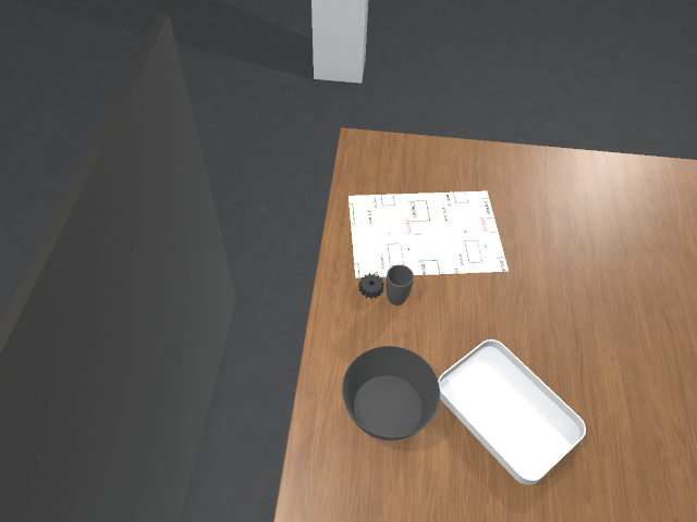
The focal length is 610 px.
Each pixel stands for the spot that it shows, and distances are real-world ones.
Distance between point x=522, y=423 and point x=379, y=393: 0.237 meters
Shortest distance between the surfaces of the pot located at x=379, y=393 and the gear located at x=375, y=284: 0.147 meters
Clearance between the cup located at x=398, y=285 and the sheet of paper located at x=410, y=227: 0.031 meters
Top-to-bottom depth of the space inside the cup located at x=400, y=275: 0.068 meters
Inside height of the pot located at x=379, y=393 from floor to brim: 0.068 meters
